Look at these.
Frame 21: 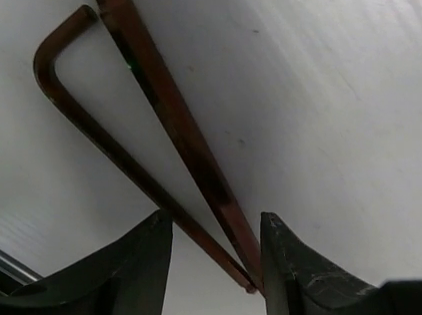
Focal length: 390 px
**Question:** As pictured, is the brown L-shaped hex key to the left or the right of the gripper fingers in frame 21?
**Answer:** Left.

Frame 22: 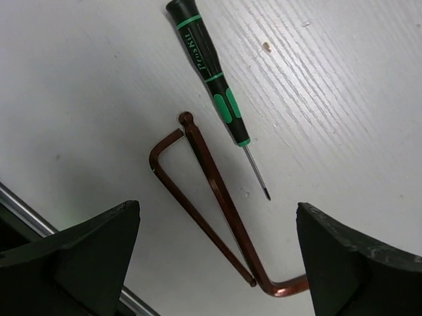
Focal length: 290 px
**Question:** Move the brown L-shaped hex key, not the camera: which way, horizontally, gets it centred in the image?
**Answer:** Left.

